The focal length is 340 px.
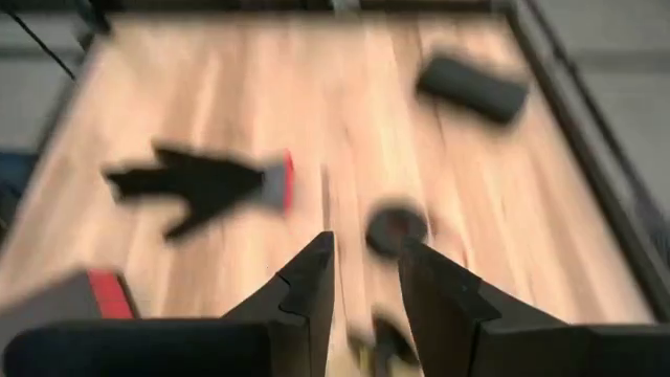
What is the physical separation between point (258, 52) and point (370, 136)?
24.5 centimetres

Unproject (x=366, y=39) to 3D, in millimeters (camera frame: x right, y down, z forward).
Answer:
(52, -262, 585)

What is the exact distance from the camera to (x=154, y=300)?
1.165 ft

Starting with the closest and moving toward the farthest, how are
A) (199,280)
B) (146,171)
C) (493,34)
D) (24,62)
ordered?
(199,280) < (146,171) < (493,34) < (24,62)

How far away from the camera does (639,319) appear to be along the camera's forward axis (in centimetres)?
36.6

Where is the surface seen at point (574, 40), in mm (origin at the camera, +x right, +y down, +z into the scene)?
(1301, -821, 1834)

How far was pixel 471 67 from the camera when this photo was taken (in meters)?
0.503

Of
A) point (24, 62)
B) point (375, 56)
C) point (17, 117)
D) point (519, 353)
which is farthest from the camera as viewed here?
point (24, 62)

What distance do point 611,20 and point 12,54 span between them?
3.139 metres

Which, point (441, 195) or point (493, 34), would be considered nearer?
point (441, 195)

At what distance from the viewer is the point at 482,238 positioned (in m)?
0.407

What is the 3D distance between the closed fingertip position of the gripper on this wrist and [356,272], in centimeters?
28.1

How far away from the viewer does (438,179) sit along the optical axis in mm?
447

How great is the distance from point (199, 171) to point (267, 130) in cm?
11.0

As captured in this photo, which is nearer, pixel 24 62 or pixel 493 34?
pixel 493 34

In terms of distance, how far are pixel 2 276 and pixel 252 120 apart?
1.084ft

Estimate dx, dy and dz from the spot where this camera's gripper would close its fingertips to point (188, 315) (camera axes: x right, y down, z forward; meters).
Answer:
(-0.164, 0.112, 0.239)

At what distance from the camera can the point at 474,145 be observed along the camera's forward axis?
47.9cm

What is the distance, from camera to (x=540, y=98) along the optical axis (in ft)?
1.745

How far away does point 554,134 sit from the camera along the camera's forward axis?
496 mm

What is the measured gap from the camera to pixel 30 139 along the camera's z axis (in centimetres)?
131.2

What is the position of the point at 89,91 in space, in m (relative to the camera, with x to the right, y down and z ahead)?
(-0.368, -0.146, 0.498)

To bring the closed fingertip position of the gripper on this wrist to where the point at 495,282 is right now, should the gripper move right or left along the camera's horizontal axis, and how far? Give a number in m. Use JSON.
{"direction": "right", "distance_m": 0.169}

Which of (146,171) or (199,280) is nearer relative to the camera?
(199,280)

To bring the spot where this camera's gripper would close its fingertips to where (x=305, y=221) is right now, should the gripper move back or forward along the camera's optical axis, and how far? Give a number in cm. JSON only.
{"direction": "forward", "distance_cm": 29.9}

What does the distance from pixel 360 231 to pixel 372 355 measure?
0.136 m

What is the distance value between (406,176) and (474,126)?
143 mm
